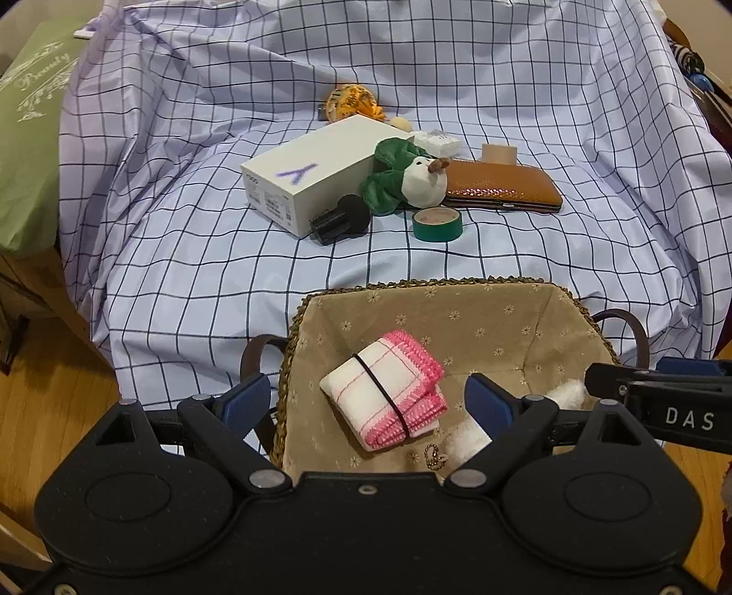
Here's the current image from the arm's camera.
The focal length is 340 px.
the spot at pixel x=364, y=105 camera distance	44 centimetres.
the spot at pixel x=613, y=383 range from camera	13 centimetres.
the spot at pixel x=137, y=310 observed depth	28 centimetres.
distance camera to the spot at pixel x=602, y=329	29 centimetres.
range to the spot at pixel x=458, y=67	46 centimetres.
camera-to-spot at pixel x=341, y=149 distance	33 centimetres.
